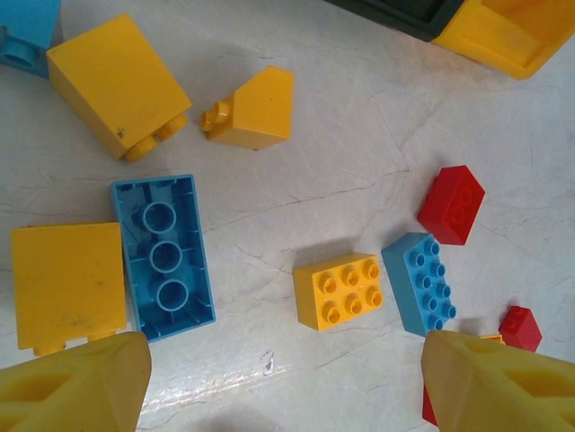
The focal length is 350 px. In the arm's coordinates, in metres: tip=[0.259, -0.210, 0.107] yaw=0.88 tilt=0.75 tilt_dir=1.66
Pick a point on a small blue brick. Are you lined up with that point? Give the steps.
Small blue brick: at (29, 22)
Going straight down, the gripper lands at: (192, 304)
Gap right in the picture ≈ -0.060 m
Gap up in the picture ≈ 0.097 m
Picture right, in the arm's axes = (cos(yaw), sin(yaw)) = (cos(0.88), sin(0.88)) = (0.637, 0.771)
Picture up, in the arm's axes = (-sin(yaw), cos(yaw)) = (-0.771, 0.637)
Move = gap right * picture right + gap up * picture up = -0.060 * (0.637, 0.771) + 0.097 * (-0.771, 0.637) = (-0.113, 0.016) m
New position = tip + move = (0.259, -0.210) + (-0.113, 0.016) = (0.146, -0.194) m
Distance to move = sqrt((-0.113)^2 + 0.016^2) = 0.114 m
Lined up (within 0.02 m)? 0.114 >= 0.02, so no
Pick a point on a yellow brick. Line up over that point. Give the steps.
Yellow brick: at (338, 290)
Going straight down, the gripper lands at: (192, 304)
Gap right in the picture ≈ 0.078 m
Gap up in the picture ≈ 0.000 m
Picture right, in the arm's axes = (cos(yaw), sin(yaw)) = (cos(0.88), sin(0.88)) = (0.637, 0.771)
Picture up, in the arm's axes = (-sin(yaw), cos(yaw)) = (-0.771, 0.637)
Move = gap right * picture right + gap up * picture up = 0.078 * (0.637, 0.771) + 0.000 * (-0.771, 0.637) = (0.050, 0.060) m
New position = tip + move = (0.259, -0.210) + (0.050, 0.060) = (0.309, -0.150) m
Distance to move = sqrt(0.050^2 + 0.060^2) = 0.078 m
Lined up before moving (within 0.02 m)? 0.078 >= 0.02, so no
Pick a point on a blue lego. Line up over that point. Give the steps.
Blue lego: at (416, 270)
Going straight down, the gripper lands at: (192, 304)
Gap right in the picture ≈ 0.146 m
Gap up in the picture ≈ 0.007 m
Picture right, in the arm's axes = (cos(yaw), sin(yaw)) = (cos(0.88), sin(0.88)) = (0.637, 0.771)
Picture up, in the arm's axes = (-sin(yaw), cos(yaw)) = (-0.771, 0.637)
Move = gap right * picture right + gap up * picture up = 0.146 * (0.637, 0.771) + 0.007 * (-0.771, 0.637) = (0.088, 0.117) m
New position = tip + move = (0.259, -0.210) + (0.088, 0.117) = (0.347, -0.093) m
Distance to move = sqrt(0.088^2 + 0.117^2) = 0.146 m
Lined up before moving (within 0.02 m)? 0.146 >= 0.02, so no
